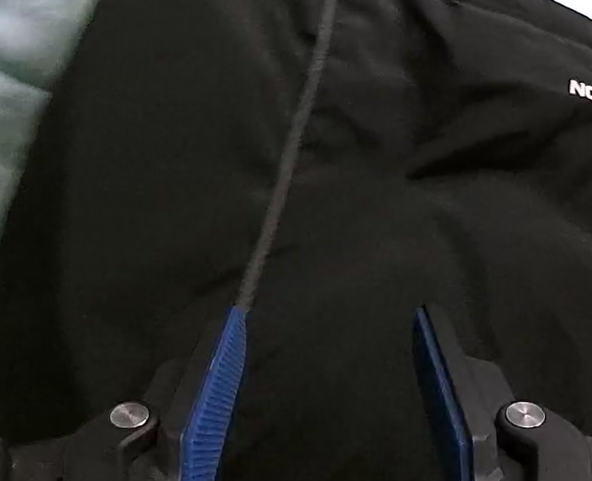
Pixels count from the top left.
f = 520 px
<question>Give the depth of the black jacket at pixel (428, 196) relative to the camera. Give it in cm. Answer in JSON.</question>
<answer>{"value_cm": 18.2}</answer>
